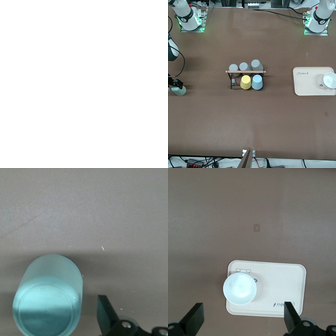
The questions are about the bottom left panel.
Prompt: does the pale mint green tapered cup at x=47, y=300 fall within 0.06 m of gripper tips
Return a boolean.
Response: True

